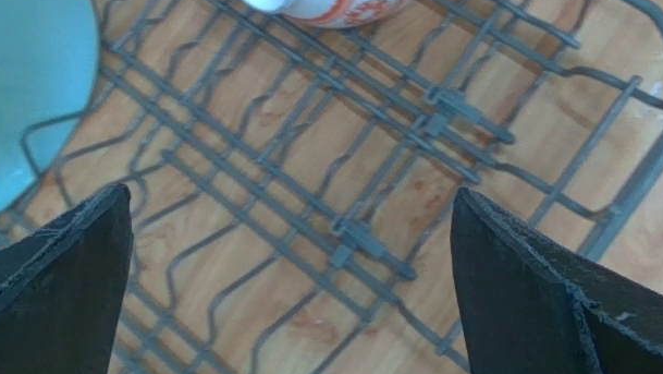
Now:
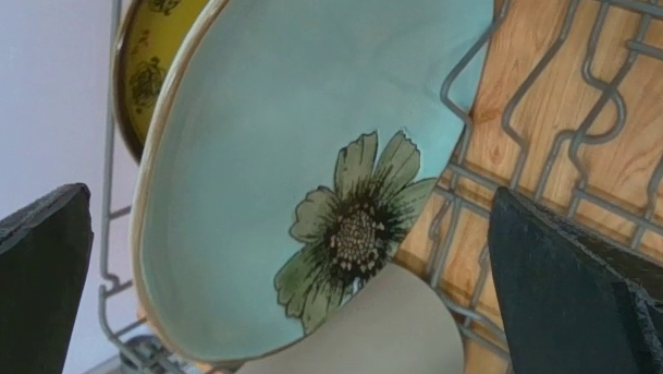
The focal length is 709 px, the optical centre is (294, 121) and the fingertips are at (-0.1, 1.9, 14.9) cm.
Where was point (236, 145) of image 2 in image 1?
out of view
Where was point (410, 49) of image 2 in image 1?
[10, 96]
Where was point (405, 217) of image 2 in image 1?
out of view
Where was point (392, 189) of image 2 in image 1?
out of view
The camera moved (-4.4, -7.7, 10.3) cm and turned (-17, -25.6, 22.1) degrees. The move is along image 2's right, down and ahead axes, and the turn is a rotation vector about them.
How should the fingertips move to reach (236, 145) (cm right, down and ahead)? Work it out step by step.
Match in image 1: out of view, so can't triangulate
Depth ≈ 23.7 cm
Right of the camera = (x - centre x) * depth / focal length = (236 - 294) * 23.7 / 709 = -1.9 cm
Down from the camera = (y - centre y) * depth / focal length = (145 - 121) * 23.7 / 709 = 0.8 cm
Offset = (right, down, depth) - fingertips = (-1.9, 0.8, 23.7) - (-0.1, 1.9, 14.9) = (-1.8, -1.1, 8.8) cm
Between the fingers? no
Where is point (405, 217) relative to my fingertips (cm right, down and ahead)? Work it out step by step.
Match in image 1: out of view, so can't triangulate
Depth ≈ 34.4 cm
Right of the camera = (x - centre x) * depth / focal length = (405 - 294) * 34.4 / 709 = 5.4 cm
Down from the camera = (y - centre y) * depth / focal length = (217 - 121) * 34.4 / 709 = 4.7 cm
Offset = (right, down, depth) - fingertips = (5.4, 4.7, 34.4) - (-0.1, 1.9, 14.9) = (5.5, 2.8, 19.5) cm
Between the fingers? no
